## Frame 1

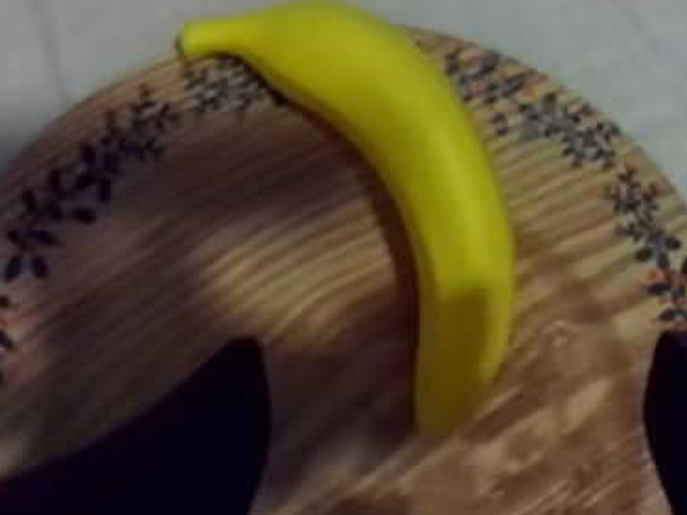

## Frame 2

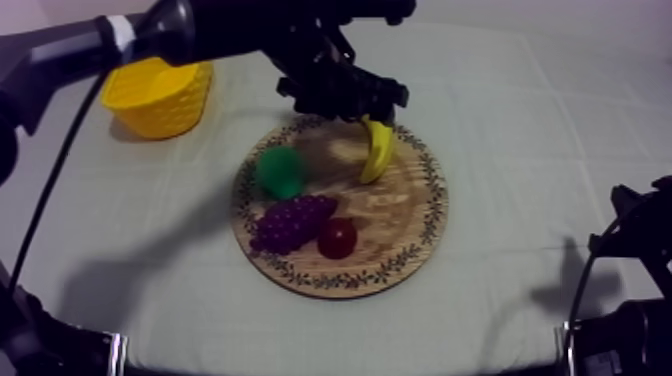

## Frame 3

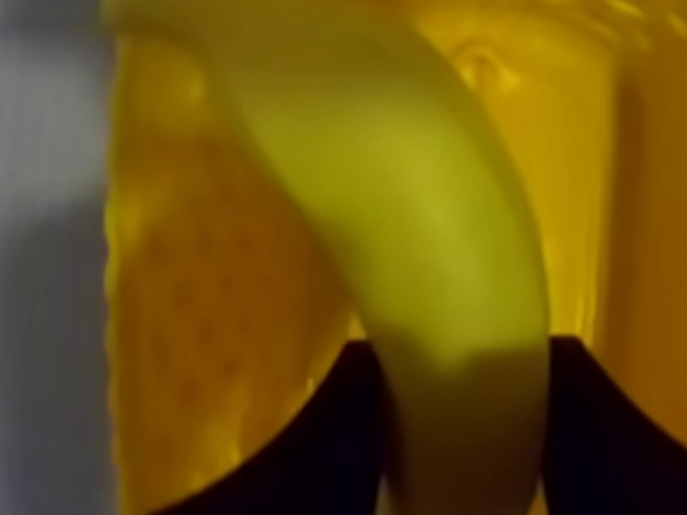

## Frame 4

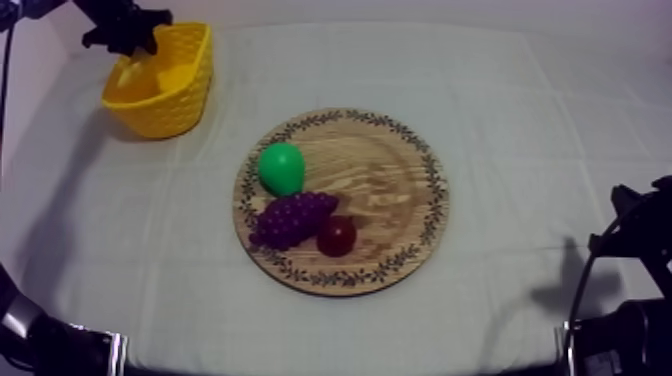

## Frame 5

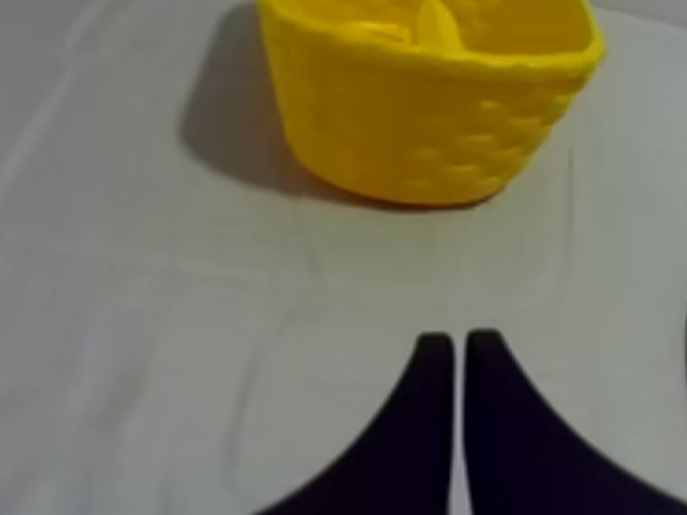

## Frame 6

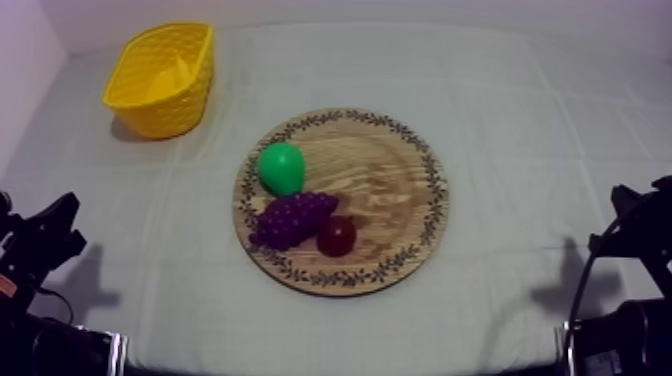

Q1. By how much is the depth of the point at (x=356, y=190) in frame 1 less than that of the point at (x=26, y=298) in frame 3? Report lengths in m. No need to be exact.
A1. 0.04 metres

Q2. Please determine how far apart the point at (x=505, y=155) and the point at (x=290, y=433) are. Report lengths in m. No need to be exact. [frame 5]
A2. about 0.20 metres

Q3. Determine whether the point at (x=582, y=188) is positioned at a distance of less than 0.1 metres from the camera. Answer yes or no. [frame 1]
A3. no

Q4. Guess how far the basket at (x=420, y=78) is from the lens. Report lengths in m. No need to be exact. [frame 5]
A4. about 0.34 metres

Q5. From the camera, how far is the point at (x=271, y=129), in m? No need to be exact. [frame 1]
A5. about 0.24 metres

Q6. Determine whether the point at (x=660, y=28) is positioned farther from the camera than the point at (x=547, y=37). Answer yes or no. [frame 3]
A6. no

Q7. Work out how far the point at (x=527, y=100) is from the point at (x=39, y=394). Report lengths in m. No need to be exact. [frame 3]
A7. about 0.23 metres

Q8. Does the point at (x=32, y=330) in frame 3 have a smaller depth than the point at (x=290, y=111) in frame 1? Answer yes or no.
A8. no

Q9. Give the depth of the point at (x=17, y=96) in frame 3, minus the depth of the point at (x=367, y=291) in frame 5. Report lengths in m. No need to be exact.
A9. -0.09 metres

